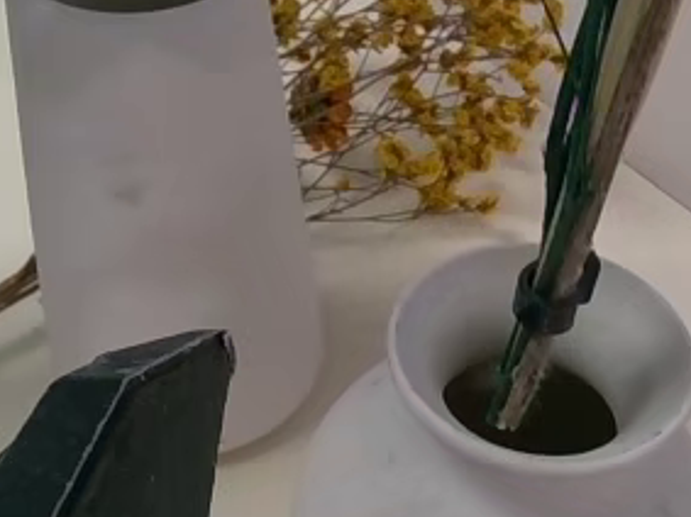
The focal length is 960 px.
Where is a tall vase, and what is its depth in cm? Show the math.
Location: (164, 206)
Edge pixels: (31, 204), (294, 167)
Size in the image = √((294 − 31)² + (204 − 167)²) = 266 px
Real size ≈ 6.7 cm
Distance = focal length × real size / size in the image = 960 × 6.7 / 266 = 24.2 cm
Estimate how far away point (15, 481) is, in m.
0.065
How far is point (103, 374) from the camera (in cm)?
7.8
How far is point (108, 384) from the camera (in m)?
0.076
